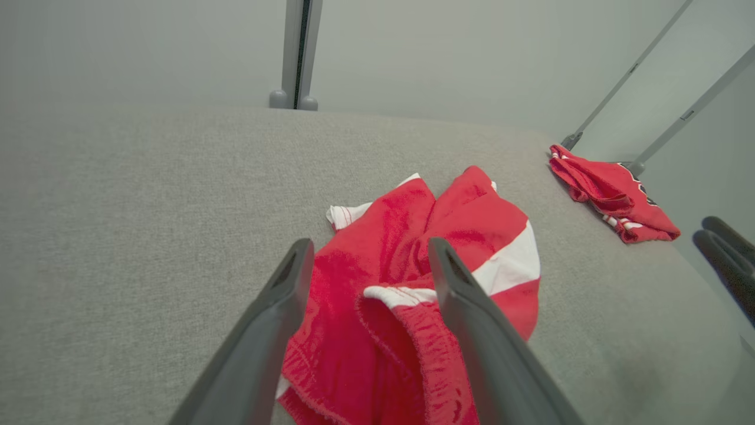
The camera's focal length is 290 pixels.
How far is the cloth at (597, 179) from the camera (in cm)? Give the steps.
Real span ≈ 23.0 cm
Edges: (556, 145), (671, 240)
Apparent span = √((671 - 556)² + (240 - 145)²) = 149 px
Depth = focal length · real span / apparent span = 290 · 23.0 / 149 = 44.8 cm
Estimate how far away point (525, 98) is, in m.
0.895
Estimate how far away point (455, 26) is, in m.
0.662
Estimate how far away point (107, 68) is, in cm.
51.3
